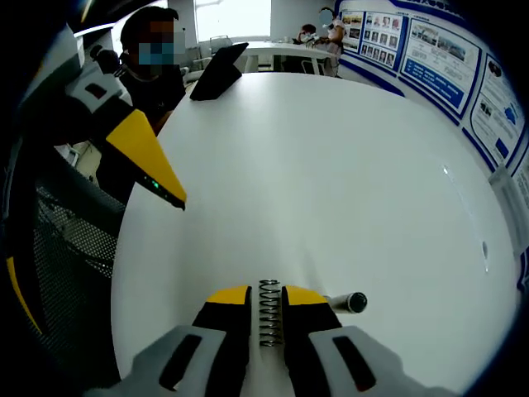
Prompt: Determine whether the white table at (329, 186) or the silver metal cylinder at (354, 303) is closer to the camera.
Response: The silver metal cylinder is closest.

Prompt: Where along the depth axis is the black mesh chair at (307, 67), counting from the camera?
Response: 1571 mm, roughly.

